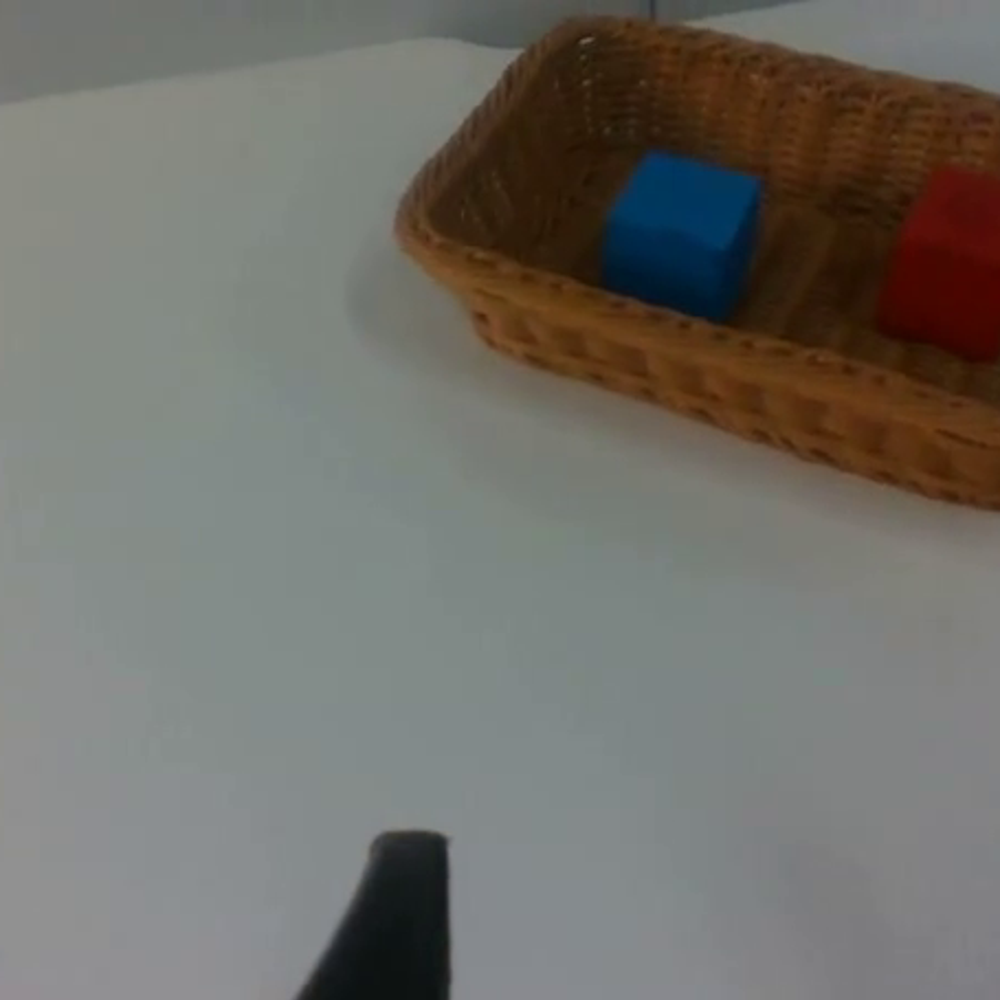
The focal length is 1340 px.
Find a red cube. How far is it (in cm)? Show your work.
Location: (963, 262)
Endpoints: (932, 344), (993, 175)
Apparent size = sqrt((993 - 932)**2 + (344 - 175)**2) = 180 px
Physical size ~ 6.8 cm
Depth = focal length * physical size / apparent size = 1340 * 6.8 / 180 = 50.6 cm
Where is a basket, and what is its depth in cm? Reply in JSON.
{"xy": [743, 396], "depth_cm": 51.2}
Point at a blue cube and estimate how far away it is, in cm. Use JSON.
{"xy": [682, 234], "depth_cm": 52.6}
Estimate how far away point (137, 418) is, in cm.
56.2
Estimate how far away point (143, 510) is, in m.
0.528
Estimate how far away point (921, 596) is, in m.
0.486
